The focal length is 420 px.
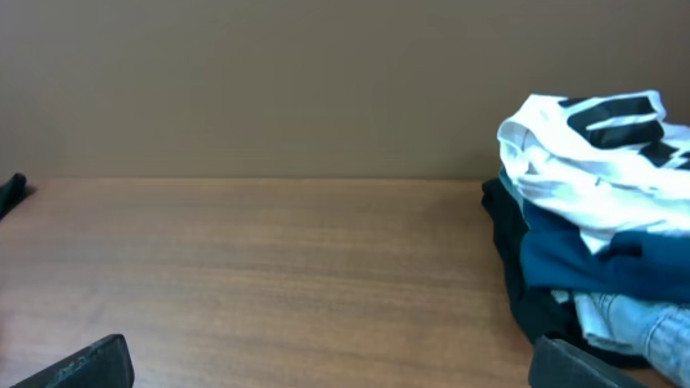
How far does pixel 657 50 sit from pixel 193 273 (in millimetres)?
580

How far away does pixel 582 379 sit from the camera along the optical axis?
7.6 centimetres

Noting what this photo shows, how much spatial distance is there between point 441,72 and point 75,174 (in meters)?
0.692

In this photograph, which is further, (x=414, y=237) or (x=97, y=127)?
(x=97, y=127)

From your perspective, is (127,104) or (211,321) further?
(127,104)

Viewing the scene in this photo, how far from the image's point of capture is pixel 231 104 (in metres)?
0.625

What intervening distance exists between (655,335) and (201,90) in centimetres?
60.2

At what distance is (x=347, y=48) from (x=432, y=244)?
272 mm

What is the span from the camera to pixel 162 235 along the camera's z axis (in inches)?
22.15

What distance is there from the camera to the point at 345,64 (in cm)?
55.4

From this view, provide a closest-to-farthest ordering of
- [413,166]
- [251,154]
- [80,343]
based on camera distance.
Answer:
[80,343]
[413,166]
[251,154]

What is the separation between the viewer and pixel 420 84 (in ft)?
1.788

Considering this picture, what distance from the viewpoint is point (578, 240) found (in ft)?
1.133

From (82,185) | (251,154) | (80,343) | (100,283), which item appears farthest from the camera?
(82,185)

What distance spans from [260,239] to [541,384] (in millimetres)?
465

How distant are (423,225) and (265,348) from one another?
0.245 m

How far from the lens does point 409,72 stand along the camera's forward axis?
54.0cm

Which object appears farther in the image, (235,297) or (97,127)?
(97,127)

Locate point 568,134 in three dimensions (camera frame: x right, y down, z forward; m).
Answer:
(0.199, -0.053, 0.373)

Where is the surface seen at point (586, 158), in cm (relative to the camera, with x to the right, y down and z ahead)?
(19.8, -2.9, 34.3)

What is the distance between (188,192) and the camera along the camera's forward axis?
0.675 m

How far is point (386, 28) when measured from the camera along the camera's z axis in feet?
1.700

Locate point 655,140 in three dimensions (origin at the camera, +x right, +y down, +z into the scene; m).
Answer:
(0.287, -0.049, 0.386)
